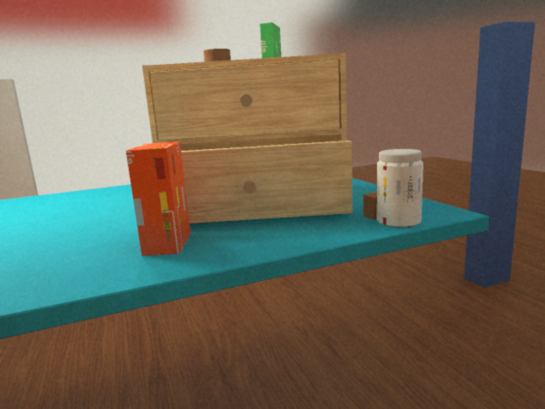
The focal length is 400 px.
From the camera's viewpoint, the farther of the spot at 240,141 and the cylinder at 216,54 is the spot at 240,141.
The segment joining the jar at 399,187 and the box at 270,40 has a length of four hundred forty-six millimetres.
The depth of the spot at 206,248 is six hundred fifty-nine millimetres.
Along the camera's viewing axis, the jar at 399,187 is six hundred seventy-four millimetres out.
Looking through the camera, the box at 270,40 is about eight hundred seventy-two millimetres away.
Measured from the camera, the spot at 247,208 is seven hundred fifty-five millimetres away.
In the real scene, the spot at 240,141 and the cylinder at 216,54 are separated by two hundred forty-six millimetres, point to point.
The range from the camera to the spot at 268,215 is seven hundred fifty-nine millimetres.
